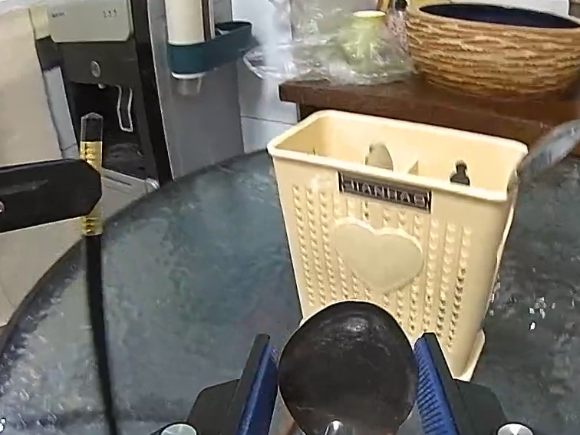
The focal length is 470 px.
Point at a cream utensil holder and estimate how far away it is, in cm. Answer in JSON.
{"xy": [405, 239], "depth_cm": 25.7}
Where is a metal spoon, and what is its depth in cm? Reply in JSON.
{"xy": [350, 364], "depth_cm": 11.5}
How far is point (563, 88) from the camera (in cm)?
79.0
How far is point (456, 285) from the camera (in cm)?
26.1
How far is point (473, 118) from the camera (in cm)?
76.7
